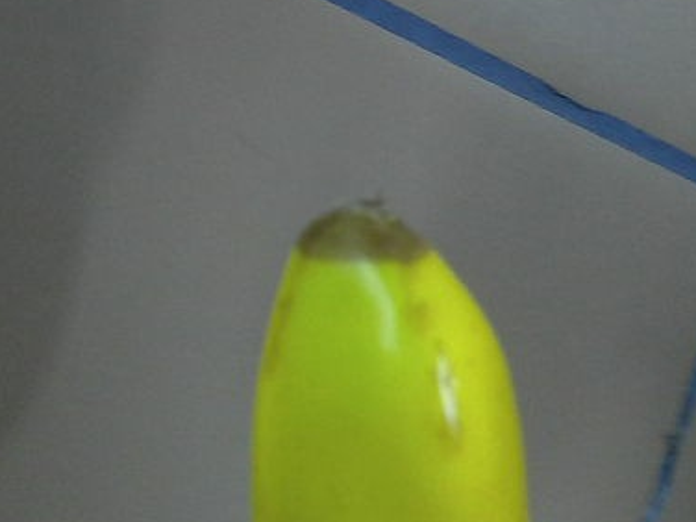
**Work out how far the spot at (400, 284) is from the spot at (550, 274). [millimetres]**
208 mm

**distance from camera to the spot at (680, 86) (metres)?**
0.353 m

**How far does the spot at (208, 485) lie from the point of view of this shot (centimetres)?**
31.3 cm

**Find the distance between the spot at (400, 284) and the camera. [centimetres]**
15.0 cm

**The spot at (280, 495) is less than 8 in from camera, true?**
Yes

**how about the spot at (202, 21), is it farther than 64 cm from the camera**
No

